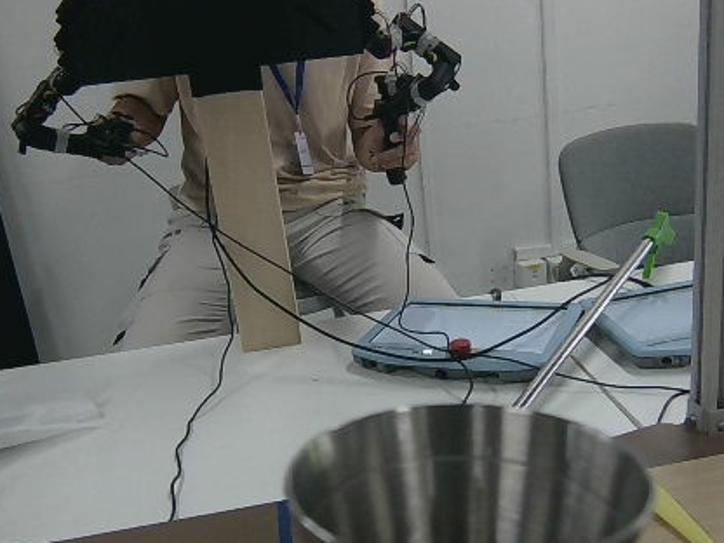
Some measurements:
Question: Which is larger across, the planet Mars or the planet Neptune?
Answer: Neptune is larger across than Mars.

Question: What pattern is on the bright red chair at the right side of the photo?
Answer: The chair is grey, not red.

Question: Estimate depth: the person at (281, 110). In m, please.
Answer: Estimated at 1.64 m.

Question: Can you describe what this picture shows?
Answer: A person sits behind a white table holding two black jointed devices with cables, with a metal container in the foreground and light blue panels on the table.

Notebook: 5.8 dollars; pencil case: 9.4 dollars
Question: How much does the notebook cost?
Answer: The notebook costs 5.8 dollars.

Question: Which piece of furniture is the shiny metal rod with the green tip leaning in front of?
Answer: The rod is in front of the chair on the right.

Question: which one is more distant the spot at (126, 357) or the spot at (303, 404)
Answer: The spot at (126, 357) is more distant.

